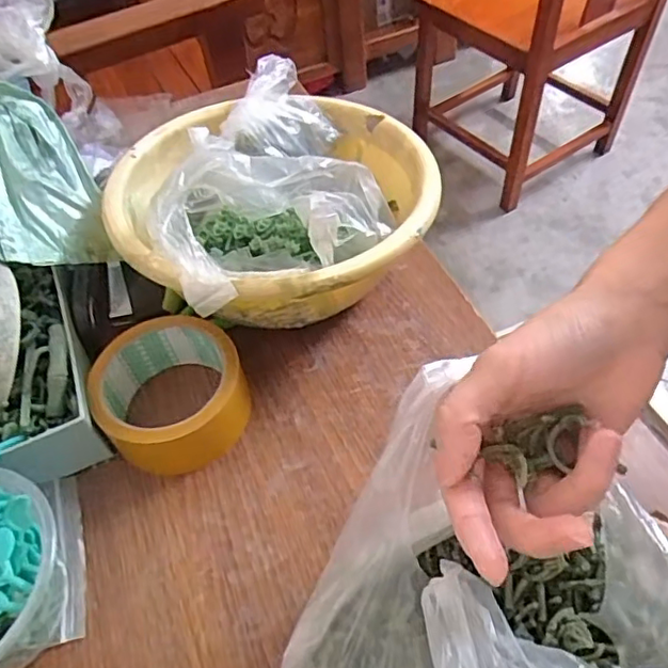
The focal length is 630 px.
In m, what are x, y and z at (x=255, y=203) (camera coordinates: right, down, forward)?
(-0.050, -0.084, 0.402)

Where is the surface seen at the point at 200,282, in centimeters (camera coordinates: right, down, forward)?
(-7.7, -3.0, 35.9)

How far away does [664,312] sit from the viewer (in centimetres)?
25.2

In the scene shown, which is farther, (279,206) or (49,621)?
(279,206)

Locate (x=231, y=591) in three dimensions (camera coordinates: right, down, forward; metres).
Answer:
(-0.057, 0.144, 0.349)

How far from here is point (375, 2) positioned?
190.4cm

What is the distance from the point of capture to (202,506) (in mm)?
381

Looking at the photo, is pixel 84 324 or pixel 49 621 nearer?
pixel 49 621

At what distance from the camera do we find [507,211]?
5.250ft

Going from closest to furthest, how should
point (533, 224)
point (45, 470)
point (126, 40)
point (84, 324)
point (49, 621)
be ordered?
point (49, 621), point (45, 470), point (84, 324), point (126, 40), point (533, 224)

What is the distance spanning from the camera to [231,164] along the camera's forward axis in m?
0.392

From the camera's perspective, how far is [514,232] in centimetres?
156.0

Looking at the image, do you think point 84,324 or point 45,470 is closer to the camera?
point 45,470

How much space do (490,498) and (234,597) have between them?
0.170m

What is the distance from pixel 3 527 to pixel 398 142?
1.200 feet

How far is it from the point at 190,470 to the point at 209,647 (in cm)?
11.0

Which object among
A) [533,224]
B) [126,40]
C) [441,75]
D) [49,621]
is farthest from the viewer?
[441,75]

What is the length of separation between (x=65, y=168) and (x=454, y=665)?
0.424m

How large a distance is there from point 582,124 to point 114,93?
4.225ft

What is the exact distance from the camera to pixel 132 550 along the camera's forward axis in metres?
0.368

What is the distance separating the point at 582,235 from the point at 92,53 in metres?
1.173

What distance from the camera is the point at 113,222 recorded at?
1.323 feet

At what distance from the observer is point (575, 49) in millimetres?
1311
